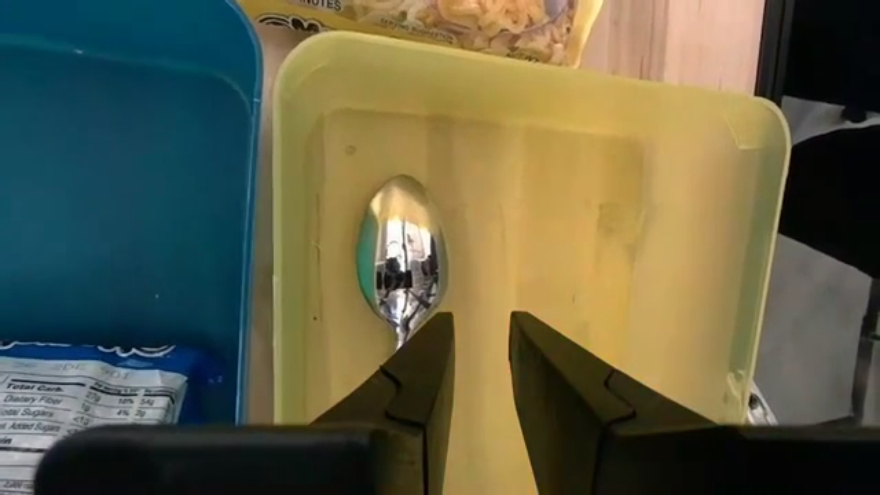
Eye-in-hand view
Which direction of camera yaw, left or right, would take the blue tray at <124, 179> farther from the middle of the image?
right

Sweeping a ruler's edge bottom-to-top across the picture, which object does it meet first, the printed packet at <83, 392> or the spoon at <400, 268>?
the printed packet

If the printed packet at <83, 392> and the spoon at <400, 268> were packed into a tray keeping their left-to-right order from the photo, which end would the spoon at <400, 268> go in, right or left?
right

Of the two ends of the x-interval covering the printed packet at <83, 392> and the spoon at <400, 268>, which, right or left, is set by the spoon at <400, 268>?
right

